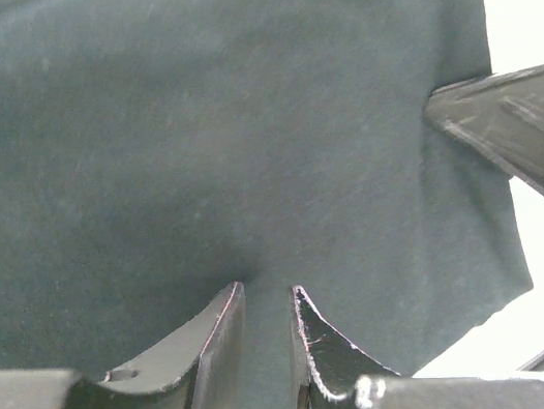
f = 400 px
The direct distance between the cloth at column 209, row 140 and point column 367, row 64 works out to 0.076 m.
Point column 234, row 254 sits 0.167 m from the camera.
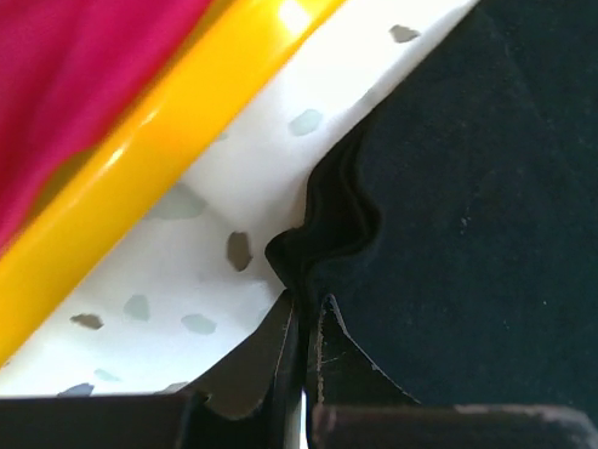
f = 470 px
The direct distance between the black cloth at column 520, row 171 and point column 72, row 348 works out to 0.161 m.
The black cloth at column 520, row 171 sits 0.162 m from the camera.
